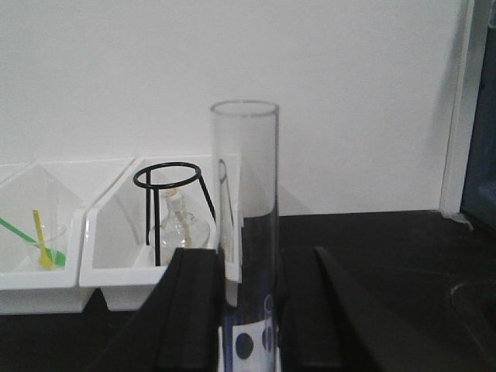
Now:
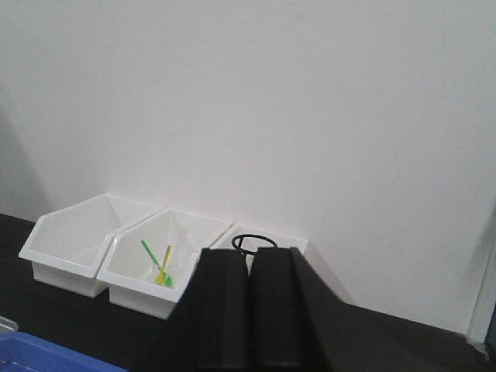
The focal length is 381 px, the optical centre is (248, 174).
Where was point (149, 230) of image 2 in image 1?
[6, 200]
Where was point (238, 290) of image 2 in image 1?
on the gripper
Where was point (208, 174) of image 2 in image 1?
[77, 100]
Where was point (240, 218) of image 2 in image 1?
[144, 150]
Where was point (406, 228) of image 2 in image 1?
[352, 103]
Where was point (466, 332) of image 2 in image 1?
[438, 206]
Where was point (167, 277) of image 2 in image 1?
[56, 254]
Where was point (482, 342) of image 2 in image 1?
[458, 212]
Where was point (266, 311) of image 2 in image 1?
on the gripper
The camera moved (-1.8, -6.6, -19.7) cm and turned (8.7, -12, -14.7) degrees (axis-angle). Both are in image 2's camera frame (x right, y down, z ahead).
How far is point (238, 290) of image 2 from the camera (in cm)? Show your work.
Same point in image 1: it moves with the camera, so can't triangulate
Depth ≈ 9.1 cm
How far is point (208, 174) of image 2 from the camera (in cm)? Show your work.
Same point in image 1: (77, 100)
Lens distortion: small
Corrected for the turn = (77, 100) rotated by (-8.7, 12, 14.7) degrees = (183, 133)
Shift in y = 133 - 174 = -41 px
Pixels from centre = 133 - 174 = -41 px
Depth = (focal length × move down - pixels from centre × move ahead) / shift = (381 × (-6.6) - (-41) × (-19.7)) / (-41) = (-2514.6 - 807.7) / (-41) = -3322.3 / (-41) = 81.0 cm
